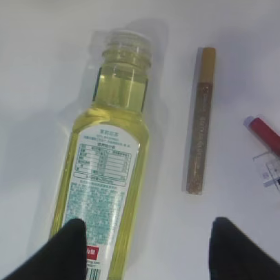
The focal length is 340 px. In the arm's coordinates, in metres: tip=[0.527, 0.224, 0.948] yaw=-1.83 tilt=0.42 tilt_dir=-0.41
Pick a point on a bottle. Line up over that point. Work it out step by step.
Bottle: pixel (105, 178)
Where the gripper would land: (134, 204)
Gap right in the image: about -0.020 m
Gap up in the image: about 0.018 m
Image right, in the arm's axes = (cos(yaw), sin(yaw)) = (cos(-1.83), sin(-1.83)) = (-0.256, -0.967)
Image up, in the arm's axes = (-sin(yaw), cos(yaw)) = (0.967, -0.256)
Move = gap right * image right + gap up * image up = -0.020 * (-0.256, -0.967) + 0.018 * (0.967, -0.256) = (0.023, 0.015) m
Goal = tip + move = (0.527, 0.224) + (0.023, 0.015) = (0.550, 0.239) m
Distance to move = sqrt(0.023^2 + 0.015^2) = 0.027 m
Lined up before the move (within 0.02 m)? 0.027 >= 0.02, so no
